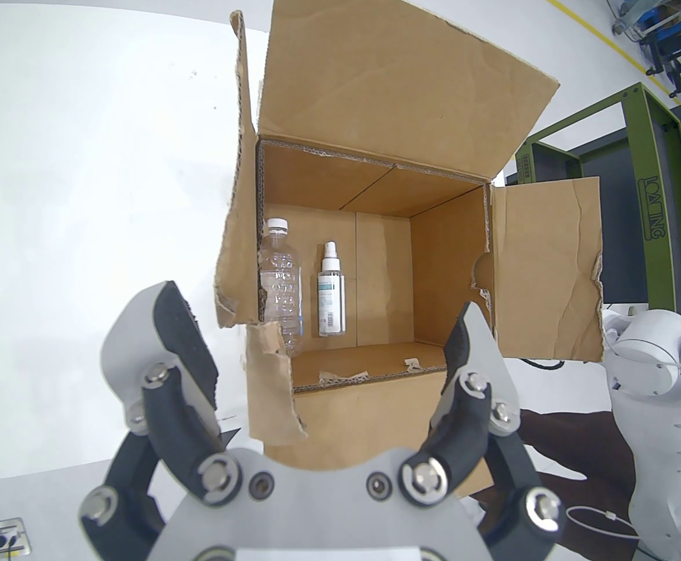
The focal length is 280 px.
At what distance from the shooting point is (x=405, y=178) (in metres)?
0.35

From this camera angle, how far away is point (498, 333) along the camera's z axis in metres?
0.37

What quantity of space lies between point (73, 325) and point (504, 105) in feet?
1.75

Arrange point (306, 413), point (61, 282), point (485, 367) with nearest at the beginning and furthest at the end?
point (485, 367) → point (306, 413) → point (61, 282)

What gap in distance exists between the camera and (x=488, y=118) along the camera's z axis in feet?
0.96

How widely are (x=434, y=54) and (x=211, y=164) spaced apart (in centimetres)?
29.8

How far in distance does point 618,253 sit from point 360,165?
125.4 cm

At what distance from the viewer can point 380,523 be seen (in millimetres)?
52

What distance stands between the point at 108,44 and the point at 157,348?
0.49 metres

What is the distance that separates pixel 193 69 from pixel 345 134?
28.1 cm

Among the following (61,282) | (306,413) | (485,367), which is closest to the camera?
(485,367)

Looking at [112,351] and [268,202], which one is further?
[268,202]

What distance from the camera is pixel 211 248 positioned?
370 millimetres

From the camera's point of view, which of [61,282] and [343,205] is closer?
[61,282]

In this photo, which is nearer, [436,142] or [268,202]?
[436,142]

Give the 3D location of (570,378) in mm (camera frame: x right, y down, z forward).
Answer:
(1514, 643, 1806)

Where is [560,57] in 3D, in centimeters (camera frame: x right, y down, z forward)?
(172.1, -175.1, 212.1)

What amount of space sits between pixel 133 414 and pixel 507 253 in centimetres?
41.7

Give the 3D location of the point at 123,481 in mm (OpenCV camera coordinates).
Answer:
(-58, 54, 65)

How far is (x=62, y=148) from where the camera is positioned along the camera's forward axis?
0.30 meters

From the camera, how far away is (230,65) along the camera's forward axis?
39.6cm

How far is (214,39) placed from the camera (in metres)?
0.39

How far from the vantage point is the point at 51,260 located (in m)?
0.29
